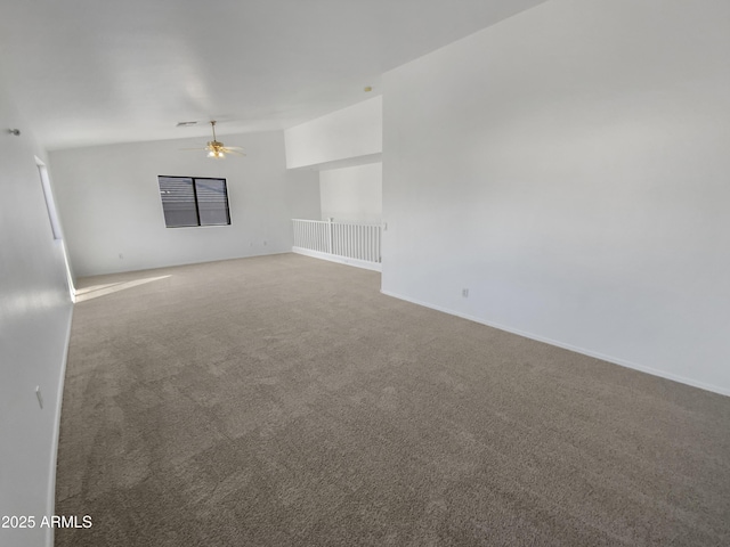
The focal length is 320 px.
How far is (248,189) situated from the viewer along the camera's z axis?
8227mm

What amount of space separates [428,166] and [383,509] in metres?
3.67

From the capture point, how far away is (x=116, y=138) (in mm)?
5852

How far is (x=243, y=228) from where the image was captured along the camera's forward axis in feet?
27.4

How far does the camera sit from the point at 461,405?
234cm

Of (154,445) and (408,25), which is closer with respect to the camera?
(154,445)

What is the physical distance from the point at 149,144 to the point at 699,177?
864cm

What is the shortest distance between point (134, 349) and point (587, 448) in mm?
4009

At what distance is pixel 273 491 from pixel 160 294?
465 centimetres

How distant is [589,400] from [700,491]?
762 millimetres

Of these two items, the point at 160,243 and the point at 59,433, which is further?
the point at 160,243

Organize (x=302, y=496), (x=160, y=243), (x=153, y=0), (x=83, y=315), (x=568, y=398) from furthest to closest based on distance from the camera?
(x=160, y=243)
(x=83, y=315)
(x=568, y=398)
(x=153, y=0)
(x=302, y=496)

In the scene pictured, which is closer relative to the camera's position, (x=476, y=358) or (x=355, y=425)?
(x=355, y=425)

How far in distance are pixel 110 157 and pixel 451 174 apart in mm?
6845

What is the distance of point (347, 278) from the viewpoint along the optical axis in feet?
20.0

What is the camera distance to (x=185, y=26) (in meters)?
2.35

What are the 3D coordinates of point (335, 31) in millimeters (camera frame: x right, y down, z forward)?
(-262, -2185, 2865)

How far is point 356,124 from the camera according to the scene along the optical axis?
5.79 m

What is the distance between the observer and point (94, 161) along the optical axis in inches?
249

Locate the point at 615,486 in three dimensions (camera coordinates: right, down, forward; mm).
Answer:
(1317, 1119, 1672)

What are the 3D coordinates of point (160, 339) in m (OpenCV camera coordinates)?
(-2.28, 0.73, 3.54)

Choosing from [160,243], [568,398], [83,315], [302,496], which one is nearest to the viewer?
[302,496]

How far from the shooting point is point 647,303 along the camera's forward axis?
2.66 meters
